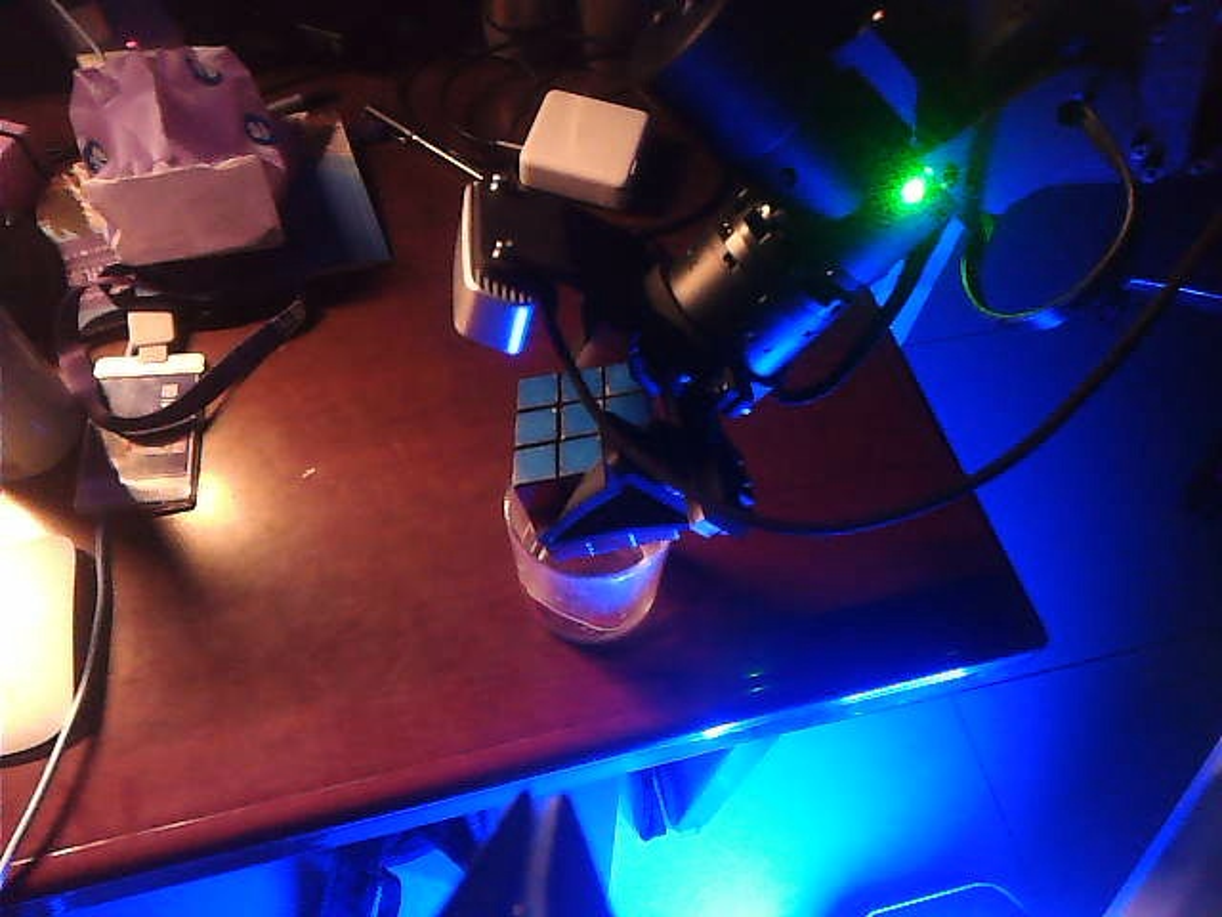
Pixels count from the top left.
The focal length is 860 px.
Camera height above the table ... 446mm
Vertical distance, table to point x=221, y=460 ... 0mm
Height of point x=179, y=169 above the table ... 86mm
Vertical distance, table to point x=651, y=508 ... 152mm
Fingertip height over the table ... 345mm
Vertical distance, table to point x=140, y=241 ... 44mm
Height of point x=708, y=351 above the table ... 196mm
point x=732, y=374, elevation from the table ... 188mm
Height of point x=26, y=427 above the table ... 35mm
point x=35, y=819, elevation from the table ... 0mm
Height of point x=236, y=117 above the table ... 66mm
